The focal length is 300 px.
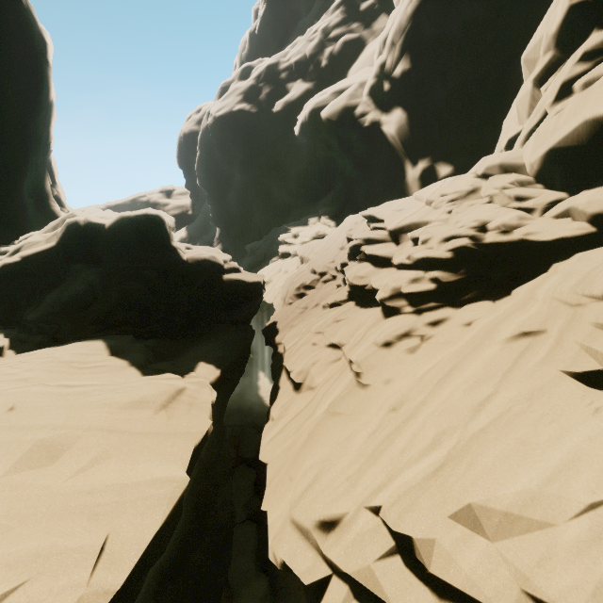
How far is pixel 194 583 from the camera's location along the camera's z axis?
9227 millimetres

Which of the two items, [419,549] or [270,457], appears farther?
[270,457]

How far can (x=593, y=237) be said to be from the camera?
294 inches

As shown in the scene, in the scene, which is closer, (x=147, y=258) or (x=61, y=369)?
(x=61, y=369)

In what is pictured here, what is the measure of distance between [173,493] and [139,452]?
3.95ft

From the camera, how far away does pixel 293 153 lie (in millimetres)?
41156

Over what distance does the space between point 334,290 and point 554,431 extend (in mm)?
11601

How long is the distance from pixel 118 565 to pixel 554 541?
17.3 feet

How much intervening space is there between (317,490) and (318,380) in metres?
3.79

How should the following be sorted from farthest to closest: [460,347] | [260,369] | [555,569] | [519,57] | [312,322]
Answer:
1. [260,369]
2. [519,57]
3. [312,322]
4. [460,347]
5. [555,569]

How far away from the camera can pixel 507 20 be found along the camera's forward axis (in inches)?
808

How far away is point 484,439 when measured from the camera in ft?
15.9

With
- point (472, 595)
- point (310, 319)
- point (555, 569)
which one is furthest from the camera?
point (310, 319)

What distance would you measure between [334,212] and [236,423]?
76.6ft

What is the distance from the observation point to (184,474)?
5398 mm

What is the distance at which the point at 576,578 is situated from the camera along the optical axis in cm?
311

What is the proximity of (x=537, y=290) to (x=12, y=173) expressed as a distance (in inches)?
1263

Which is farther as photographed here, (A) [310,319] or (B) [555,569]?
(A) [310,319]

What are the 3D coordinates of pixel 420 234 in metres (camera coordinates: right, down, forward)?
(4.18, -2.36, 10.58)

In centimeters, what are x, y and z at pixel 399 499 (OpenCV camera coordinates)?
(161, 324, 493)

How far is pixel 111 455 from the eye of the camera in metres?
5.38

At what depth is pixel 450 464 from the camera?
496 centimetres

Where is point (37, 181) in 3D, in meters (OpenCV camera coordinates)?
(-23.37, -10.62, 26.66)
